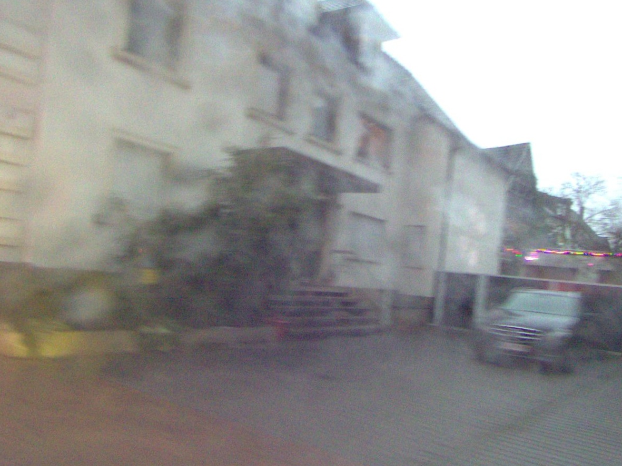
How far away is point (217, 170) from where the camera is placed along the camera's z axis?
34.5ft

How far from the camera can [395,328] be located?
13148 millimetres

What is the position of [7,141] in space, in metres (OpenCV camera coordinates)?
(-4.24, -1.22, 7.51)

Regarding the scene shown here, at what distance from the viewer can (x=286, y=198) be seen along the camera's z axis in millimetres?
8657

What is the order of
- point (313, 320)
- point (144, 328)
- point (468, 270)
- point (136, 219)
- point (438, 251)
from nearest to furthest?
point (144, 328)
point (136, 219)
point (313, 320)
point (438, 251)
point (468, 270)

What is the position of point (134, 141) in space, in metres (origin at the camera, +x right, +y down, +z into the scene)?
(-3.00, -1.49, 9.10)

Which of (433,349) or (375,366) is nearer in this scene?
(375,366)

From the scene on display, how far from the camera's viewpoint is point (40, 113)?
783cm

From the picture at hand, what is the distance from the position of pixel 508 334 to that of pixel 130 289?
6.49m

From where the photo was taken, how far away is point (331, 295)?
1323cm

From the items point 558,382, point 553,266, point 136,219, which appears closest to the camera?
point 136,219

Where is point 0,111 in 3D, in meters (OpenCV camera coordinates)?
(-4.28, -1.60, 7.46)

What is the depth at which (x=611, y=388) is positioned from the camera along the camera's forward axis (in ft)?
26.4

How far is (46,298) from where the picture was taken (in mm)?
5887

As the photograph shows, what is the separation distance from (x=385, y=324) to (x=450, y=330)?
3.86 metres

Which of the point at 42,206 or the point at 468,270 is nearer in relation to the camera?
the point at 42,206

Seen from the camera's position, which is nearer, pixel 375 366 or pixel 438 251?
pixel 375 366

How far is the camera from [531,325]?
8.98 meters

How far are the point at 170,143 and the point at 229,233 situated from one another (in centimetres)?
241

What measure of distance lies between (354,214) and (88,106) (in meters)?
7.95

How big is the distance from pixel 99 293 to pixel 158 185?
3.62 m

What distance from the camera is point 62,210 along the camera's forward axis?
26.8 ft

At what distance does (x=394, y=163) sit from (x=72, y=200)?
33.5 feet
